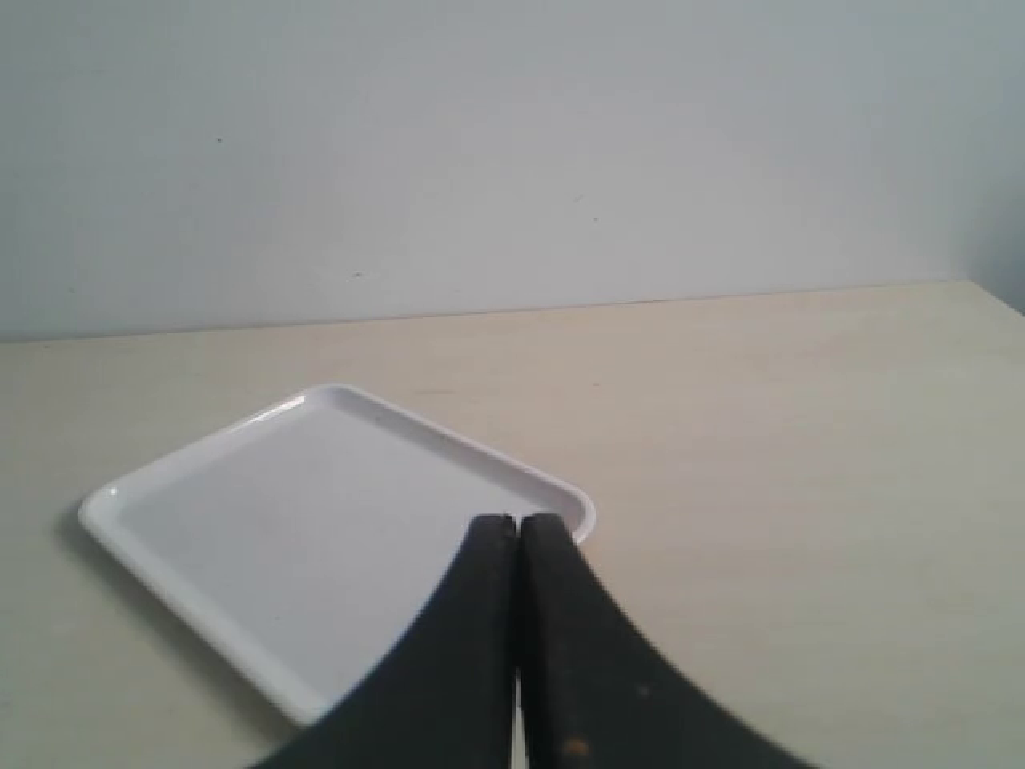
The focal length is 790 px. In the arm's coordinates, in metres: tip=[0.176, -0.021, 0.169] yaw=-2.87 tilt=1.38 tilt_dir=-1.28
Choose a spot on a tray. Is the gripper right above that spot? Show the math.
Tray: pixel (274, 531)
Spot straight below the gripper: below the image
Gap right in the image ≈ -0.149 m
Gap up in the image ≈ 0.249 m
Image right, in the arm's axes = (cos(yaw), sin(yaw)) = (cos(-2.87), sin(-2.87)) = (-0.963, -0.268)
Image up, in the arm's axes = (-sin(yaw), cos(yaw)) = (0.268, -0.963)
Move = gap right × image right + gap up × image up = -0.149 × (-0.963, -0.268) + 0.249 × (0.268, -0.963) = (0.210, -0.200) m
New position = tip + move = (0.176, -0.021) + (0.210, -0.200) = (0.386, -0.221) m
Length of the move = √(0.210² + (-0.200)²) = 0.290 m
Lined up (within 0.02 m)? 0.290 ≥ 0.02, so no
